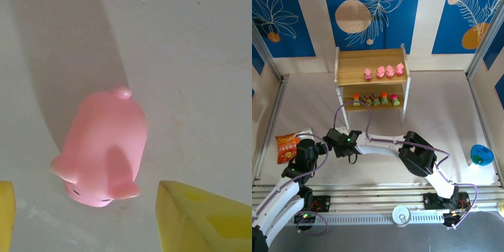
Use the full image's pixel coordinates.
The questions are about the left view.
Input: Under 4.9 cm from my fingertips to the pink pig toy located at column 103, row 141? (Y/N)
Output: Y
